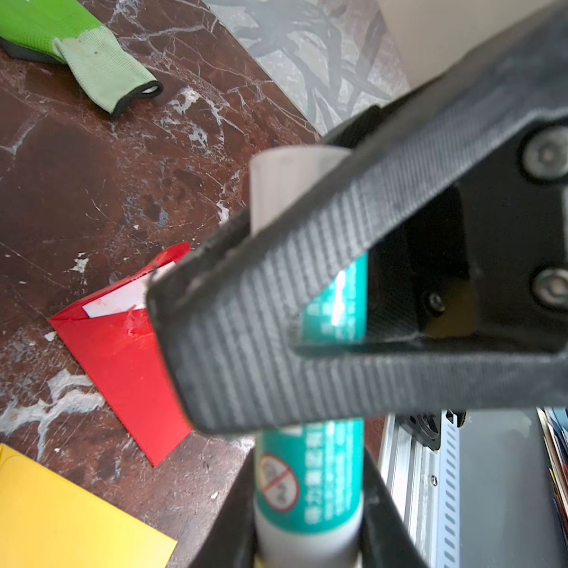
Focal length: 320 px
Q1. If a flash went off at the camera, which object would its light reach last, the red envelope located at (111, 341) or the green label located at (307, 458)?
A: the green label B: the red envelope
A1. B: the red envelope

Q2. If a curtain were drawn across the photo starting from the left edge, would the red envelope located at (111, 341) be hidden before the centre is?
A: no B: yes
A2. B: yes

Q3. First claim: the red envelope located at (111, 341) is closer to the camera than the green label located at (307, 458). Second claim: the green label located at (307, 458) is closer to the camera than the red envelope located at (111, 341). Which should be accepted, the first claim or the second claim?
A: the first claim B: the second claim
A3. B: the second claim

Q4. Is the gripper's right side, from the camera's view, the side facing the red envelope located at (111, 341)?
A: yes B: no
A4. B: no

